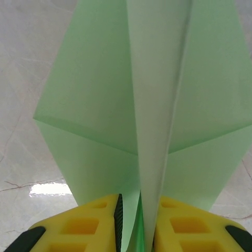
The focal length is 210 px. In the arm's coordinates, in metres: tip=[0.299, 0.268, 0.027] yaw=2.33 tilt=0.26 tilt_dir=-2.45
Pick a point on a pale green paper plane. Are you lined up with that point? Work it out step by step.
Pale green paper plane: at (149, 95)
Going straight down, the gripper lands at: (133, 188)
Gap right in the picture ≈ 0.008 m
Gap up in the picture ≈ 0.048 m
Picture right, in the arm's axes = (cos(yaw), sin(yaw)) = (cos(2.33), sin(2.33)) = (-0.688, 0.725)
Picture up, in the arm's axes = (-sin(yaw), cos(yaw)) = (-0.725, -0.688)
Move = gap right * picture right + gap up * picture up = 0.008 * (-0.688, 0.725) + 0.048 * (-0.725, -0.688) = (-0.040, -0.027) m
Target = tip + move = (0.299, 0.268) + (-0.040, -0.027) = (0.259, 0.241) m
Distance to move = sqrt((-0.040)^2 + (-0.027)^2) = 0.048 m
Lined up (within 0.02 m)? 0.048 >= 0.02, so no
